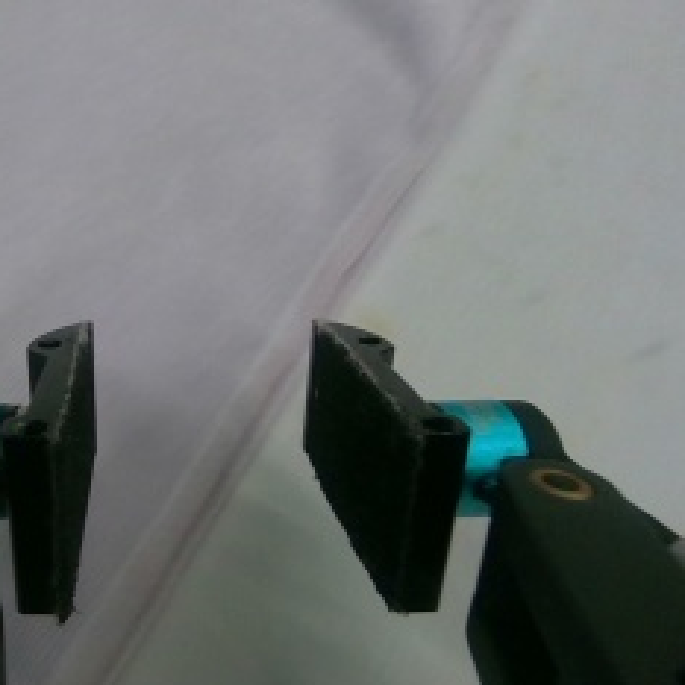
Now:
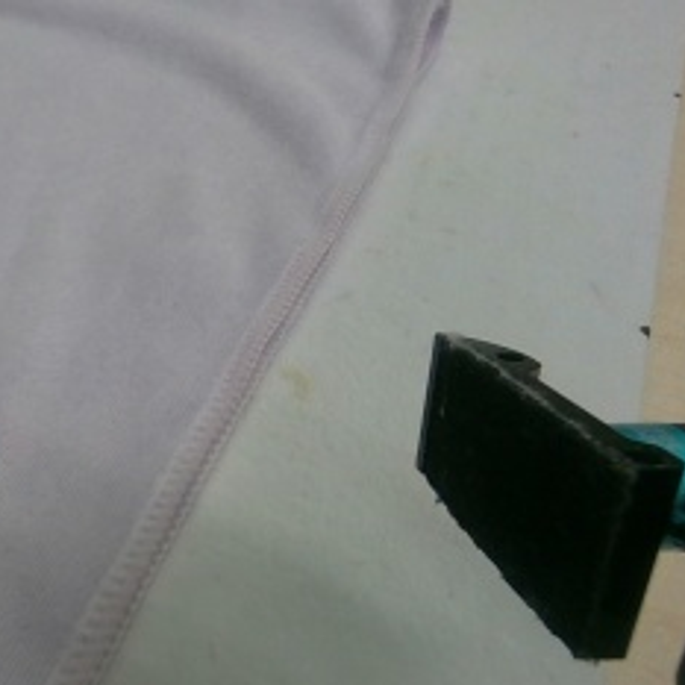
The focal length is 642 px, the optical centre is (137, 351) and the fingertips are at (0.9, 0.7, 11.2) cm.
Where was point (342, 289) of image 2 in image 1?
[431, 221]
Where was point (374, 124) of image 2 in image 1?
[484, 22]
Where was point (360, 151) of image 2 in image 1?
[461, 59]
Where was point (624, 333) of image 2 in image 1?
out of view
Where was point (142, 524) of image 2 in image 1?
[196, 467]
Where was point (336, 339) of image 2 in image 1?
[421, 279]
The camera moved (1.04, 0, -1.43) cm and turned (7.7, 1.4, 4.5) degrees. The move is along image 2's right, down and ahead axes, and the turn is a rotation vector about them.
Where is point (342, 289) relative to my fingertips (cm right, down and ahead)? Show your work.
In image 1: (431, 221)
Lens distortion: small
Without the rotation = (431, 221) rotated by (-7.7, -1.4, -4.5) degrees = (399, 289)
Parallax in x = 399 - 342 = 57 px
Pixels from centre = 399 - 137 = 262 px
Depth = (focal length * move right - pixels from centre * move ahead) / parallax = (642 * 1.04 - 262 * (-1.43)) / 57 = (667.68 - (-374.66)) / 57 = 1042.34 / 57 = 18.3 cm
Right of the camera = (x - centre x) * depth / focal length = (342 - 137) * 18.3 / 642 = 5.8 cm
Down from the camera = (y - centre y) * depth / focal length = (289 - 351) * 18.3 / 642 = -1.8 cm
Offset = (right, down, depth) - fingertips = (5.8, -1.8, 18.3) - (0.9, 0.7, 11.2) = (4.9, -2.5, 7.1) cm
Between the fingers? no
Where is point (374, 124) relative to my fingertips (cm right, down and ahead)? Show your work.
In image 1: (484, 22)
Lens distortion: small
Without the rotation = (484, 22) rotated by (-7.7, -1.4, -4.5) degrees = (423, 104)
Parallax in x = 423 - 374 = 49 px
Pixels from centre = 423 - 137 = 286 px
Depth = (focal length * move right - pixels from centre * move ahead) / parallax = (642 * 1.04 - 286 * (-1.43)) / 49 = (667.68 - (-408.98)) / 49 = 1076.66 / 49 = 22.0 cm
Right of the camera = (x - centre x) * depth / focal length = (374 - 137) * 22.0 / 642 = 8.1 cm
Down from the camera = (y - centre y) * depth / focal length = (124 - 351) * 22.0 / 642 = -7.8 cm
Offset = (right, down, depth) - fingertips = (8.1, -7.8, 22.0) - (0.9, 0.7, 11.2) = (7.2, -8.5, 10.8) cm
Between the fingers? no
